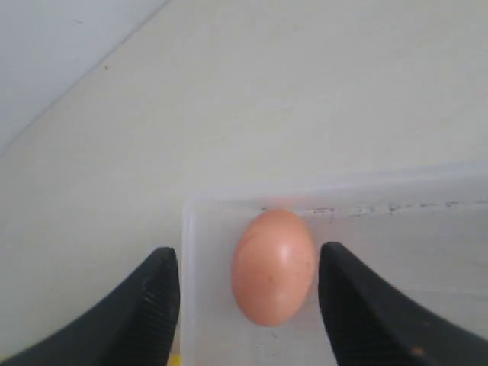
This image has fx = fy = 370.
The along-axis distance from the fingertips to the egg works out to 45mm.
